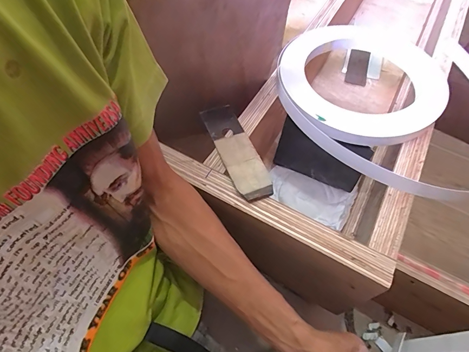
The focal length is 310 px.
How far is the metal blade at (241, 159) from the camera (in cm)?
44.1
